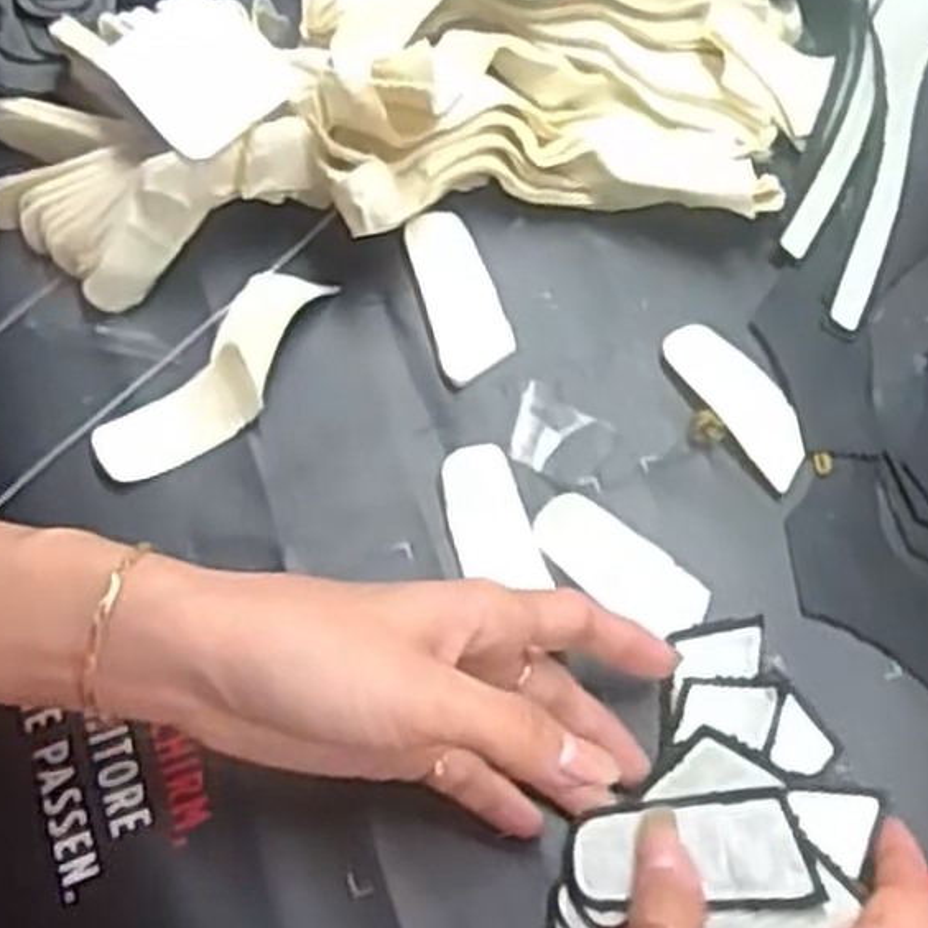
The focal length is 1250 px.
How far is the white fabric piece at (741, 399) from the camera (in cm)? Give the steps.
Edge pixels: (674, 329), (799, 475)
Physical size ≈ 7.0 cm
Size in the image = √((799 − 674)² + (475 − 329)²) = 192 px
Depth = focal length × physical size ÷ size in the image = 1250 × 7.0 ÷ 192 = 45.6 cm
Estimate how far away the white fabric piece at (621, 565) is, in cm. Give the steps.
Edge pixels: (539, 510), (700, 625)
Physical size ≈ 6.9 cm
Size in the image = √((700 − 539)² + (625 − 510)²) = 198 px
Depth = focal length × physical size ÷ size in the image = 1250 × 6.9 ÷ 198 = 43.6 cm
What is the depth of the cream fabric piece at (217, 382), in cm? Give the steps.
Edge pixels: (113, 483), (319, 283)
Physical size ≈ 10.4 cm
Size in the image = √((319 − 113)² + (483 − 283)²) = 287 px
Depth = focal length × physical size ÷ size in the image = 1250 × 10.4 ÷ 287 = 45.3 cm
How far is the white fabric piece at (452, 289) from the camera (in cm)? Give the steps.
Edge pixels: (428, 212), (482, 376)
Physical size ≈ 6.5 cm
Size in the image = √((482 − 428)² + (376 − 212)²) = 173 px
Depth = focal length × physical size ÷ size in the image = 1250 × 6.5 ÷ 173 = 47.0 cm
